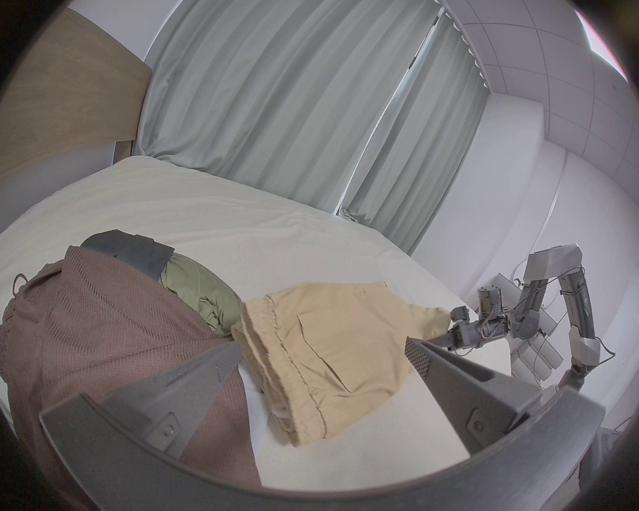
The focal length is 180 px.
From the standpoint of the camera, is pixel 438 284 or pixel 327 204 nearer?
pixel 438 284

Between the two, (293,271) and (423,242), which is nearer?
(293,271)

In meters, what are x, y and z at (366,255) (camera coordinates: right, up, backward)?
(0.210, 0.000, -0.782)

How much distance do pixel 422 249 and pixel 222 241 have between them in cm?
227.5

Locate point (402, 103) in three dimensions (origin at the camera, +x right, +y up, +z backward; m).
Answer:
(0.645, 1.187, -1.023)

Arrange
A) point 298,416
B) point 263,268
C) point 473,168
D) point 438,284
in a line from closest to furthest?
1. point 298,416
2. point 263,268
3. point 438,284
4. point 473,168

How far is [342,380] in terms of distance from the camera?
16.7 cm

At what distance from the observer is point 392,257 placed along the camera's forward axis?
99.4 cm

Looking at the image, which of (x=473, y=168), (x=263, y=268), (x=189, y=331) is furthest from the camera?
(x=473, y=168)

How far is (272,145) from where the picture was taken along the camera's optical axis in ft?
3.09

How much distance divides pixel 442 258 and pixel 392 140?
1.48m

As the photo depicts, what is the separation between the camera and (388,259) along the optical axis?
0.93 meters

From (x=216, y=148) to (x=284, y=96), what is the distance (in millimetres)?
493

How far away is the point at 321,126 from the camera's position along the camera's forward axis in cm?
97.1

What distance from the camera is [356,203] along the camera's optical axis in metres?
1.46

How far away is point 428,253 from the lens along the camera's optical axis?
1.99 metres

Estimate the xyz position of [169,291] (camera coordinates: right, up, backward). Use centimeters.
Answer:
(-17.2, -4.2, -16.2)

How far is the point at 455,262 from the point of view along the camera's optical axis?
1765 millimetres

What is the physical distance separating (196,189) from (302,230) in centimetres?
44.6

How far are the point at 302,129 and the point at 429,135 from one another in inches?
48.82

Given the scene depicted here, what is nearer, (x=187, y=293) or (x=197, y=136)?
(x=187, y=293)

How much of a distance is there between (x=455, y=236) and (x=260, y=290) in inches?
89.32

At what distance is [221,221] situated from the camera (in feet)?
1.47
